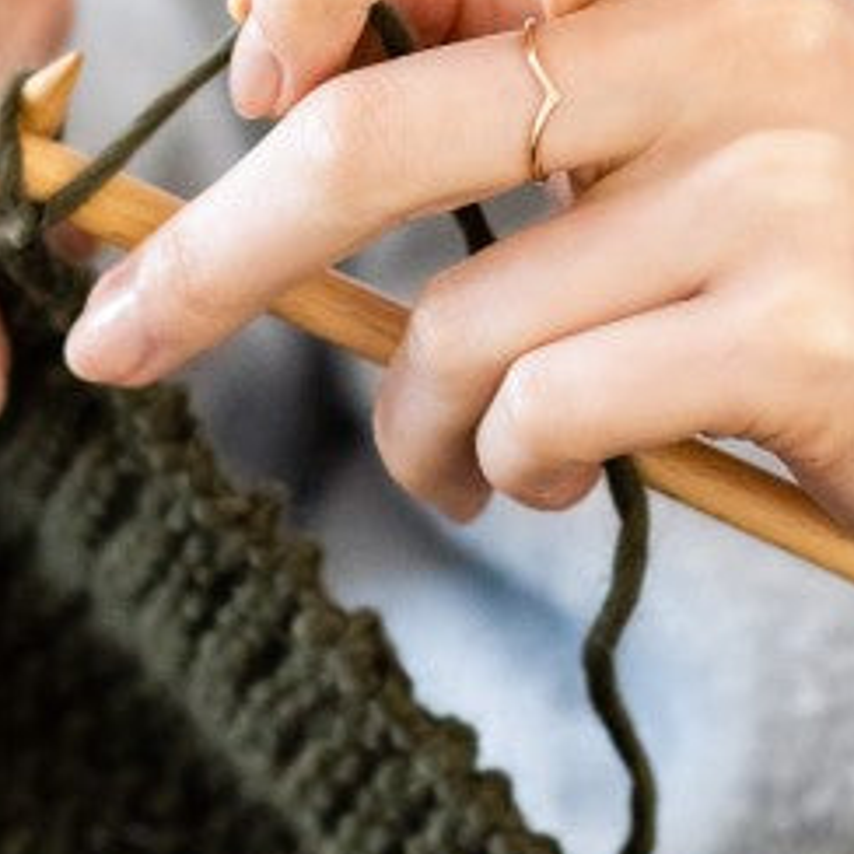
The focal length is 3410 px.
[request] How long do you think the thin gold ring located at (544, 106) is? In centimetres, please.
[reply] 1.8 cm
